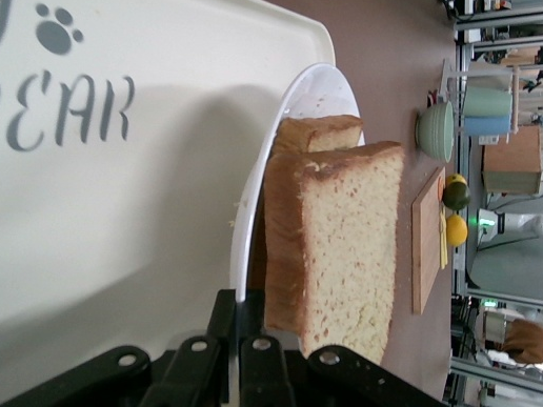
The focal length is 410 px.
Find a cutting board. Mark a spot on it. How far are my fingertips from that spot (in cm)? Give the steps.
Where the fingertips would meet: at (239, 313), depth ≈ 16.4 cm
Cutting board: at (426, 206), depth ≈ 83.9 cm
Forward = object depth - fingertip depth = 83.9 - 16.4 = 67.5 cm
Right of the fingertips ≈ 34.3 cm
Down from the fingertips ≈ 3.6 cm
Total distance = √(forward² + right² + down²) = √(67.5² + 34.3² + 3.6²) = 75.8 cm
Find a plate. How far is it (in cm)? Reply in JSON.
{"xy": [319, 94], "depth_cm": 25.1}
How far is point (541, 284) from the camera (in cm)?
202.4
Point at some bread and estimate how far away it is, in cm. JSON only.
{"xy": [330, 201], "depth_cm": 17.8}
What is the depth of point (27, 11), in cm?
15.2
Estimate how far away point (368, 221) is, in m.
0.212
